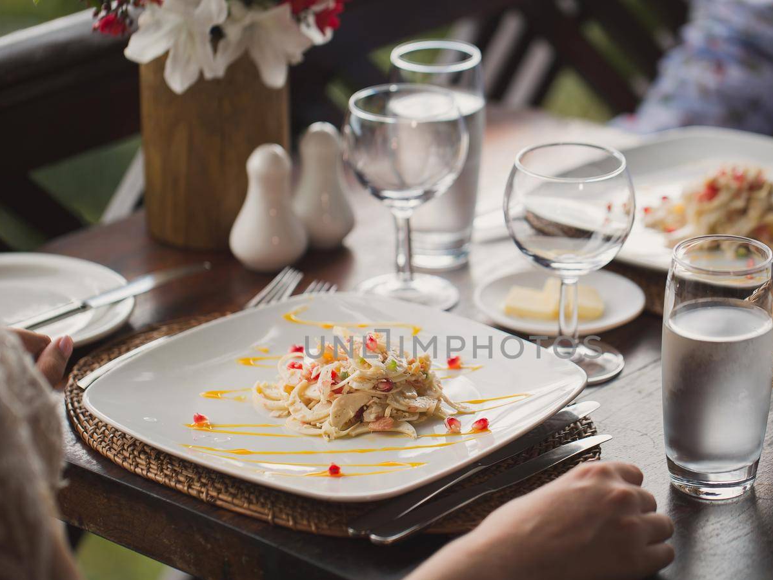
What's your best estimate of how long the square white plate seen at (361,459) is? Answer: 0.314 m.
How far is it from the square white plate seen at (361,459) over to the silver fork seen at (260,299)? Answer: 0.287 m.
length the woven rattan placemat seen at (262,495) please Answer: 0.312 m.
Is the empty wine glass seen at (572,228) more than 0.13 m wide, edge to edge? Answer: No.
How long is the tall drinking glass seen at (717,362) please? Answer: 0.151 m.
How long is it, the empty wine glass seen at (572,228)? Answer: 0.157 m.
Could you tell me how far apart the woven rattan placemat seen at (262,495) and the tall drinking glass seen at (717,362) really are? Answer: 0.274 m.
